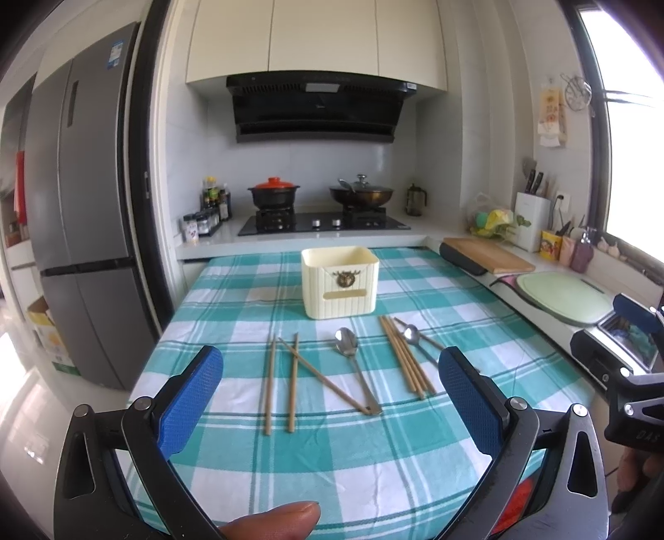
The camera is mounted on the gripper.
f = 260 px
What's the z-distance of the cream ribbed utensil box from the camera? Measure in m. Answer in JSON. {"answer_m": 0.517}
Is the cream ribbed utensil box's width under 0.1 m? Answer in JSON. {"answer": false}
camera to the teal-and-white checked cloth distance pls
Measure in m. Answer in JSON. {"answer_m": 0.229}
